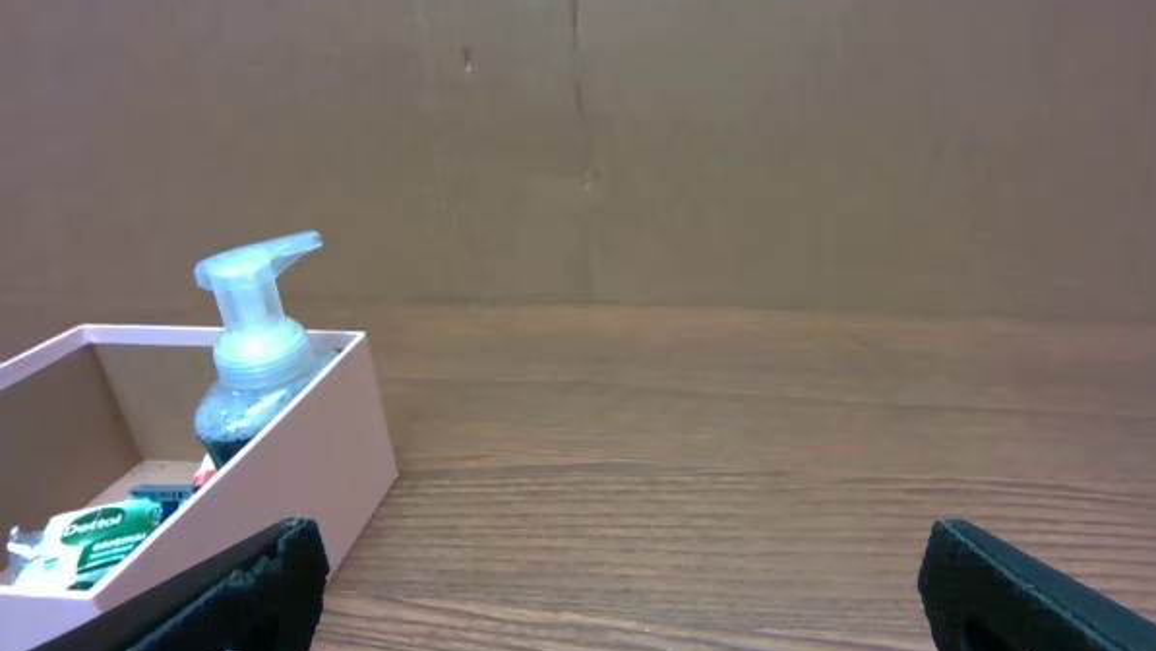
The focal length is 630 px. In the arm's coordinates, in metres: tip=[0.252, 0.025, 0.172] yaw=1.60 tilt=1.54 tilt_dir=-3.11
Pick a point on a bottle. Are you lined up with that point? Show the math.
Bottle: pixel (268, 361)
Spot straight below the gripper: below the image
Gap right in the image ≈ -0.168 m
Gap up in the image ≈ 0.188 m
Image right, in the arm's axes = (cos(yaw), sin(yaw)) = (cos(1.60), sin(1.60)) = (-0.029, 1.000)
Image up, in the arm's axes = (-sin(yaw), cos(yaw)) = (-1.000, -0.029)
Move = gap right * image right + gap up * image up = -0.168 * (-0.029, 1.000) + 0.188 * (-1.000, -0.029) = (-0.183, -0.173) m
Goal = tip + move = (0.252, 0.025) + (-0.183, -0.173) = (0.069, -0.148) m
Distance to move = sqrt((-0.183)^2 + (-0.173)^2) = 0.252 m
Lined up (within 0.02 m)? 0.252 >= 0.02, so no
